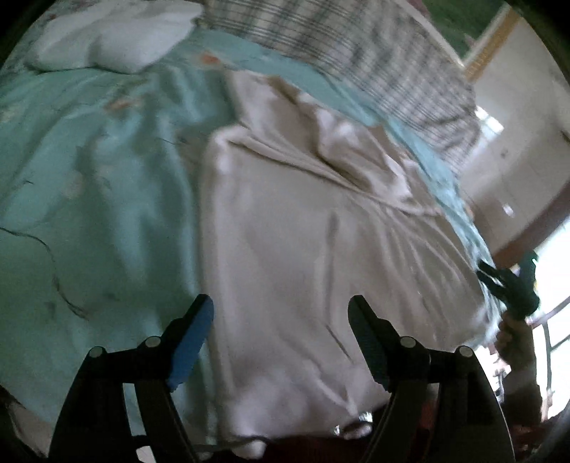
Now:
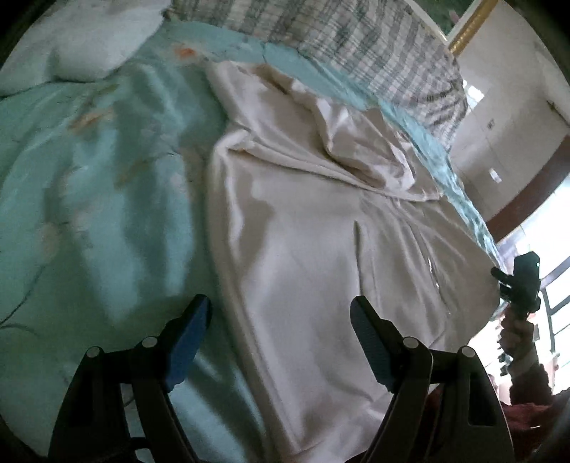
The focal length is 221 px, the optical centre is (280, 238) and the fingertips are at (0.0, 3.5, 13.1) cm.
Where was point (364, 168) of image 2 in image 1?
[353, 170]
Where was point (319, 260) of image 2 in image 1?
[296, 244]
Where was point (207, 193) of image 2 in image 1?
[203, 171]
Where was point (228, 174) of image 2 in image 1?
[224, 160]
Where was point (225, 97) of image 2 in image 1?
[236, 100]
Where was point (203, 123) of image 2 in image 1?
[213, 119]
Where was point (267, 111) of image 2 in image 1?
[270, 115]
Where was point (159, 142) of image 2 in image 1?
[174, 129]
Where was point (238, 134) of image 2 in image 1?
[239, 130]
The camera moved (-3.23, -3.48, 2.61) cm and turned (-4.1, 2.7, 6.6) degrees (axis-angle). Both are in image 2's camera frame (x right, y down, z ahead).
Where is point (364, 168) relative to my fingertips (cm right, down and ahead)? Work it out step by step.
In image 1: (353, 170)
Lens distortion: too large to triangulate
Depth ≈ 26.0 cm
Right of the camera ≈ 10.8 cm
Down from the camera ≈ -9.1 cm
Offset = (right, down, depth) - fingertips = (10.8, -9.1, 26.0) - (0.0, 3.5, 13.1) = (10.8, -12.6, 12.9) cm
If I closed now, would that point be between the fingertips? no
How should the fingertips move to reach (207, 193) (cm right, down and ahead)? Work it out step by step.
In image 1: (203, 171)
Lens distortion: too large to triangulate
Depth ≈ 15.4 cm
Right of the camera ≈ -5.4 cm
Down from the camera ≈ -3.4 cm
Offset = (right, down, depth) - fingertips = (-5.4, -3.4, 15.4) - (0.0, 3.5, 13.1) = (-5.4, -6.9, 2.3) cm
If I closed now, would that point be between the fingertips? no
